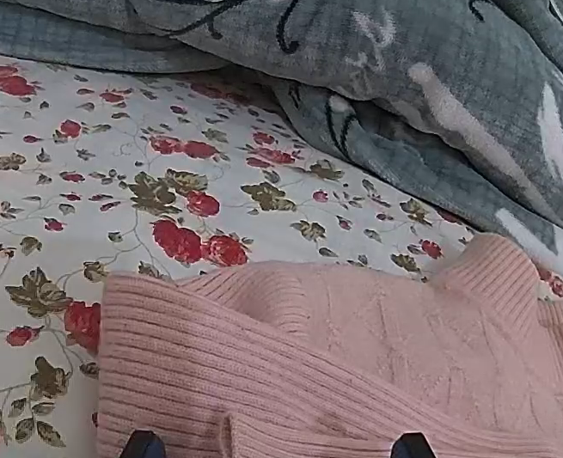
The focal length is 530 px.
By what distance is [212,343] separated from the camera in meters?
0.13

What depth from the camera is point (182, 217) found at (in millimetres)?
225

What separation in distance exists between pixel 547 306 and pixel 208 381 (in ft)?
0.78

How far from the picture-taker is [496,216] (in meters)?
0.32

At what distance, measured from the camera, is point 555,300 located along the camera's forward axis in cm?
29.0

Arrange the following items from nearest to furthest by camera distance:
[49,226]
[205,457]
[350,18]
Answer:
[205,457] < [49,226] < [350,18]

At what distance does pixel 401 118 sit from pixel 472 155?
50mm

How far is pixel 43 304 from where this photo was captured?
152mm

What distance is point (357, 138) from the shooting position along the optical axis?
0.32m

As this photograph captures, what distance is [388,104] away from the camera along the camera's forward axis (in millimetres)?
312

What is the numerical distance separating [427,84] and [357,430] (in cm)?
21.3

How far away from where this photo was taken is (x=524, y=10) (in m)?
0.31

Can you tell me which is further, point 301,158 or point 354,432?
point 301,158

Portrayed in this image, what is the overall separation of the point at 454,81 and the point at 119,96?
0.19 meters

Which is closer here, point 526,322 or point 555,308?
point 526,322

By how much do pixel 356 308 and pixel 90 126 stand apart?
0.533 ft

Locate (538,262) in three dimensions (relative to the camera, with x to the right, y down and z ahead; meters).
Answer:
(0.173, 0.018, 0.328)

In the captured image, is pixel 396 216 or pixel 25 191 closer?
pixel 25 191

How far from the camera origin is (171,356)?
0.12m

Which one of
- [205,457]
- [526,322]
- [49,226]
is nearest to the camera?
[205,457]

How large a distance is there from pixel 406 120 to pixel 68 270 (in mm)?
227

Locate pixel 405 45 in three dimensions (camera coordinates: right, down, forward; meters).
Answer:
(0.068, -0.103, 0.277)

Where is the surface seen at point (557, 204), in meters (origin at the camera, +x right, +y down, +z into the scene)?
(0.185, -0.022, 0.323)
